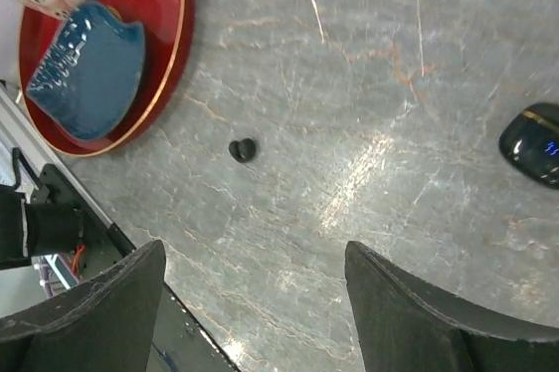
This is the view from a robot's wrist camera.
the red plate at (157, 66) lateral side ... Left
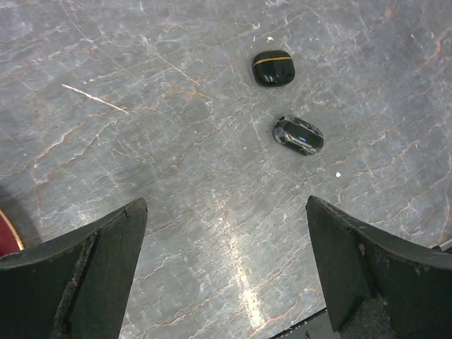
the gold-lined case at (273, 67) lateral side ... Right
